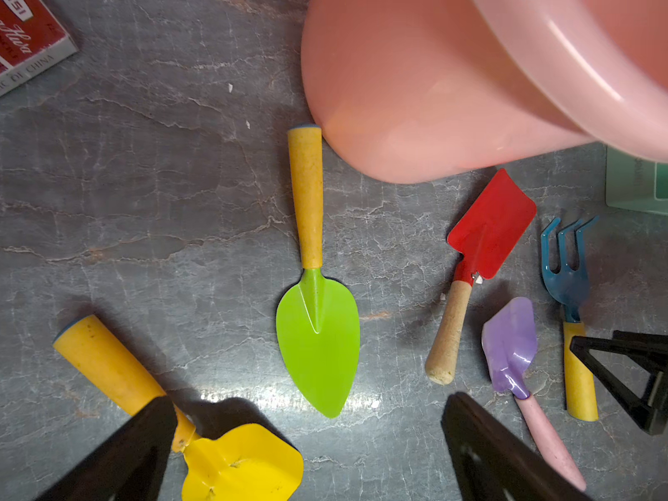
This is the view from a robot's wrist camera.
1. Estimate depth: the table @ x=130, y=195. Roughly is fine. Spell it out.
nineteen centimetres
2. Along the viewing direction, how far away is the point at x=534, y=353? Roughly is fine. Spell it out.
thirty-two centimetres
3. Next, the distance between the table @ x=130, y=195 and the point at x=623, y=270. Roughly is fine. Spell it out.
fifty-six centimetres
